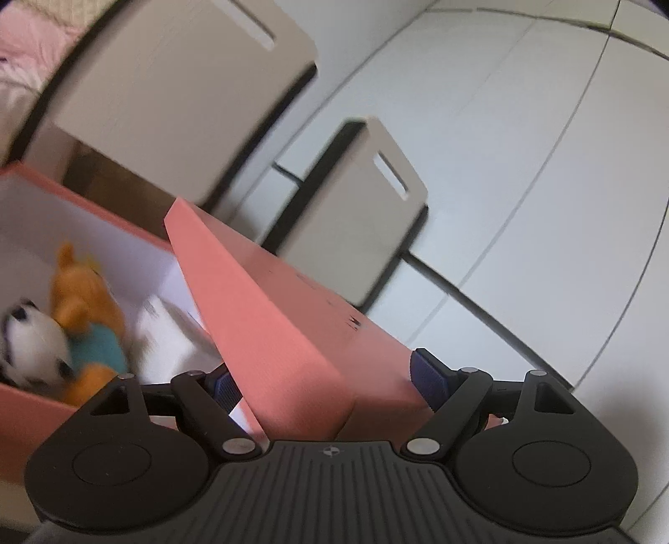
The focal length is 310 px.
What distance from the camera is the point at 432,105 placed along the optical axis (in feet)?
3.111

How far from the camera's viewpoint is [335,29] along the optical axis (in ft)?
3.771

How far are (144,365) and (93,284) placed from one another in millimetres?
96

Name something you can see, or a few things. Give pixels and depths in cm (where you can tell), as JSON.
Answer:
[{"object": "salmon-pink box lid", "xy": [268, 310]}, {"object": "open pink box", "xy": [84, 201], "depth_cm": 30.9}, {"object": "white packet", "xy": [167, 331], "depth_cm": 25.8}, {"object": "white tiled floor", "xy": [523, 168], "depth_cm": 67.4}, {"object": "teal shirt", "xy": [101, 349], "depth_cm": 21.8}, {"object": "black-and-white plush", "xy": [34, 347]}]

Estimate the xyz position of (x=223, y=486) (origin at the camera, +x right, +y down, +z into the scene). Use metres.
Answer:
(-0.020, 0.038, 0.046)

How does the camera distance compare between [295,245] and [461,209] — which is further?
[461,209]

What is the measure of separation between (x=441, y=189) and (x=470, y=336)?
16.30 inches

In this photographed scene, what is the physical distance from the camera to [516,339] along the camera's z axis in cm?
56.3

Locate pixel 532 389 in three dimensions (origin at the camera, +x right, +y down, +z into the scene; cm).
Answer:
(6.2, 3.4, 7.8)

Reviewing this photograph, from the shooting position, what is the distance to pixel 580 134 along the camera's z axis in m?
0.589

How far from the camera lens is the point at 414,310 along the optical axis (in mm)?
722

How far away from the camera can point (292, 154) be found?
1.342 metres

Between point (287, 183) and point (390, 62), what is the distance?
786mm

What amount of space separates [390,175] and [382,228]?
0.132m

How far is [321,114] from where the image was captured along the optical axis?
4.396ft

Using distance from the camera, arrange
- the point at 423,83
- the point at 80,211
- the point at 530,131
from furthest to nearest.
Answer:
the point at 423,83
the point at 530,131
the point at 80,211

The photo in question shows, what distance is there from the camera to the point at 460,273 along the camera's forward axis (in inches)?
27.22

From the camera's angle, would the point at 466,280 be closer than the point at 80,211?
No
